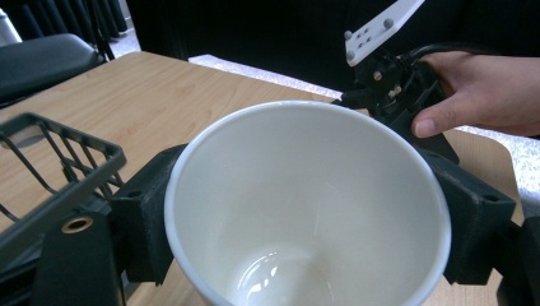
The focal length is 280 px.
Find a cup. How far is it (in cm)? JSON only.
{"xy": [306, 205], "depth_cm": 11.3}
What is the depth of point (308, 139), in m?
0.094
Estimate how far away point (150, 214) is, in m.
0.067
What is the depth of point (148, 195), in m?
0.066
